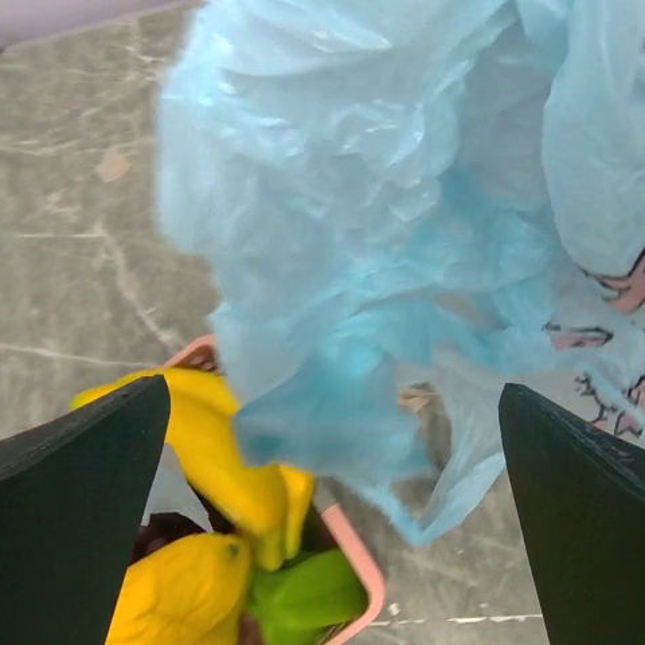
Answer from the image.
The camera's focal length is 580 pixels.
The sideways direction that takes the gripper away from the pink basket at pixel (x=363, y=566) is left.
Horizontally, the gripper falls on this side of the green lime at pixel (x=305, y=597) in the photo: right
